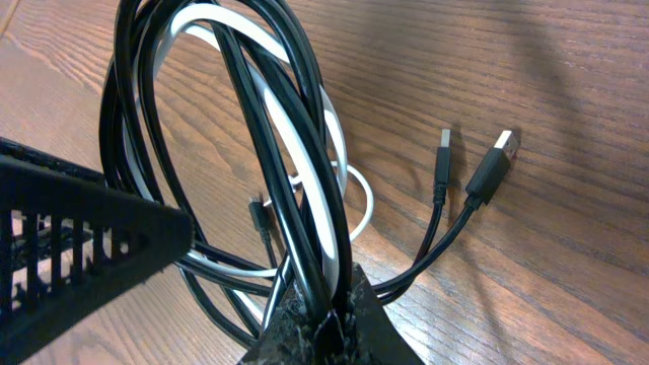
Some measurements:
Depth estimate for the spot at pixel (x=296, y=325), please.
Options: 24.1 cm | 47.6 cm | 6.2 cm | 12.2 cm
6.2 cm
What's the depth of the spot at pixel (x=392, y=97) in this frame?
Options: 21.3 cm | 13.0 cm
21.3 cm
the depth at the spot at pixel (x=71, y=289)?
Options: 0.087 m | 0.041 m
0.087 m
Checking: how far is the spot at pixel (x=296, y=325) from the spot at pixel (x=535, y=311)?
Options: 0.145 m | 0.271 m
0.145 m
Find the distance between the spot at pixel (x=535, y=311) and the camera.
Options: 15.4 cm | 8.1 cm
15.4 cm
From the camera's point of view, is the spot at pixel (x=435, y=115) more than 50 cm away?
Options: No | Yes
No
